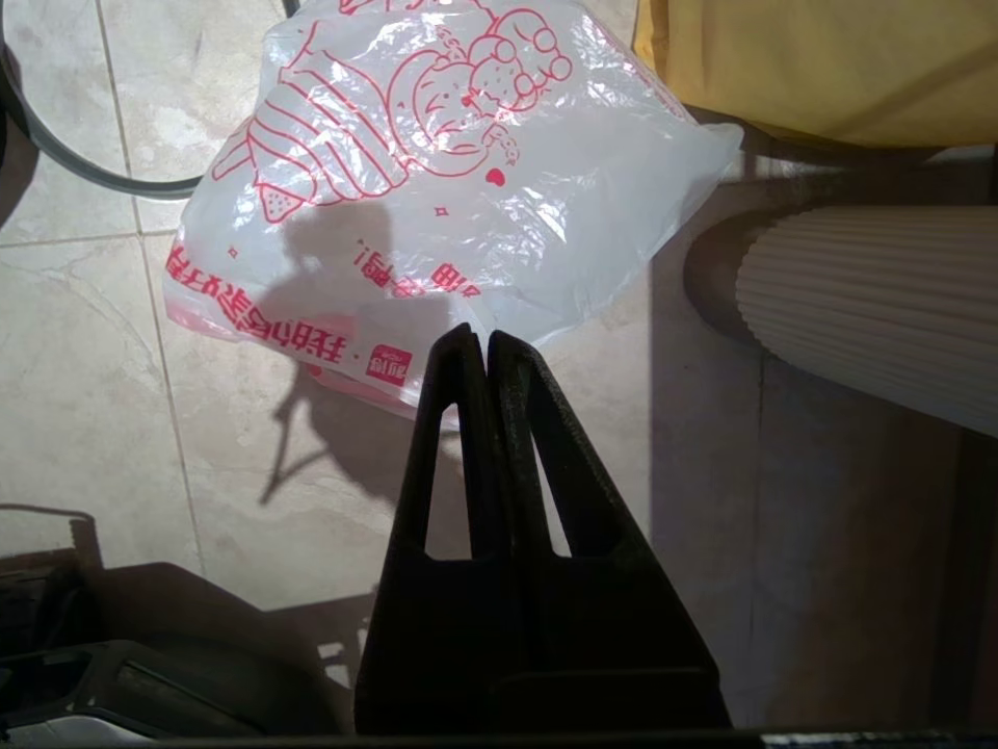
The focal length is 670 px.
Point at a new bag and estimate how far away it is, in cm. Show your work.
Location: (444, 187)
Edges: (254, 105), (629, 283)
Size in pixels = sqrt((629 - 254)^2 + (283 - 105)^2) = 415 px
Actual size ≈ 33.4 cm
Distance = focal length * actual size / size in pixels = 670 * 33.4 / 415 = 53.9 cm
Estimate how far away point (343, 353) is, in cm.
57.8
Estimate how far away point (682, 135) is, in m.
0.546
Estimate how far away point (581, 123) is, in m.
0.524
